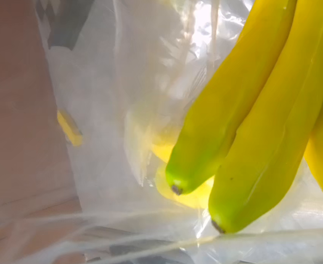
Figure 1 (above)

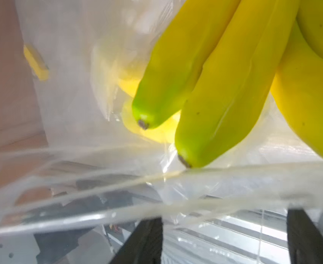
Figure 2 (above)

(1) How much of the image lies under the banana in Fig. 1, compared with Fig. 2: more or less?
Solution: less
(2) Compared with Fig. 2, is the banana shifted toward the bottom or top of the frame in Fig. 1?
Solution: bottom
